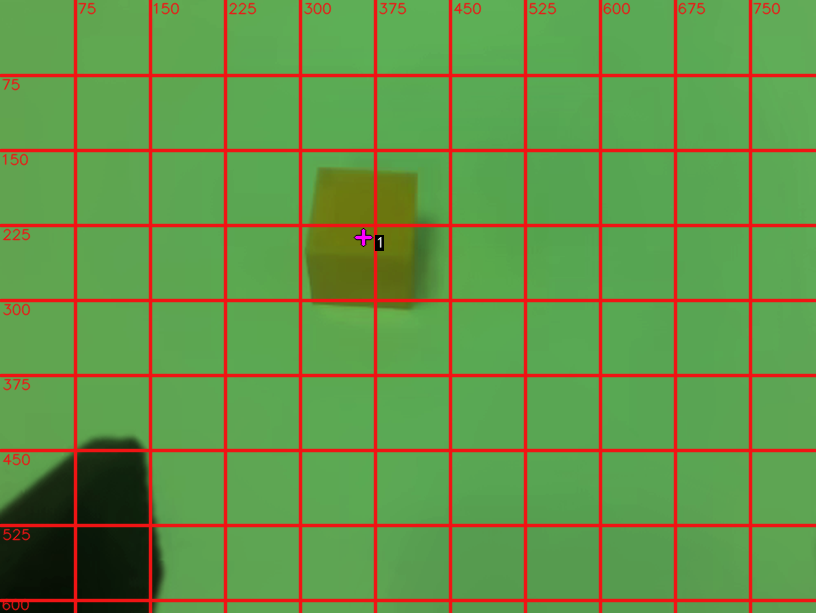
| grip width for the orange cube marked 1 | 41 millimetres |
